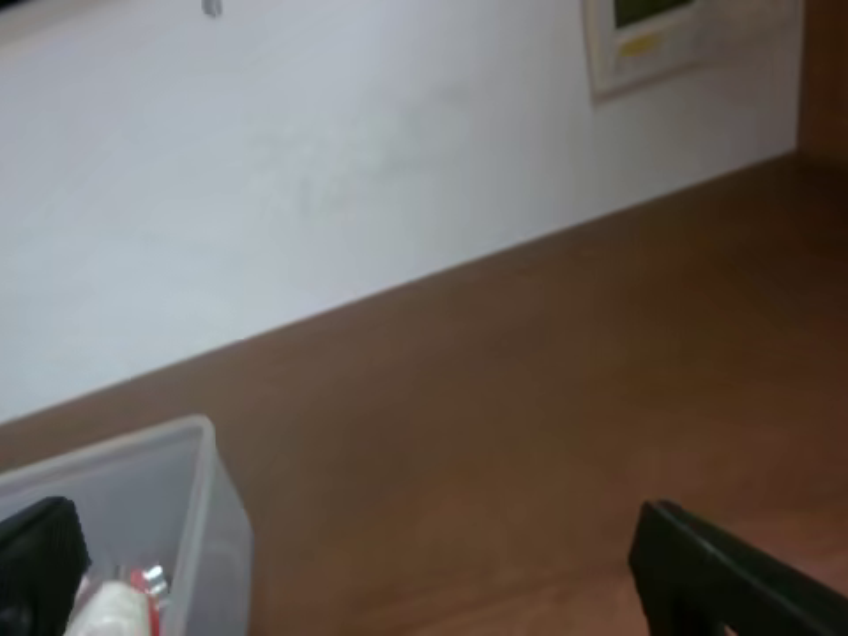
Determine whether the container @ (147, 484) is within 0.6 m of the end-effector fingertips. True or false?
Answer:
true
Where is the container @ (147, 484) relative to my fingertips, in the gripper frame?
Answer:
0.143 m to the left; 0.199 m down; 0.238 m forward
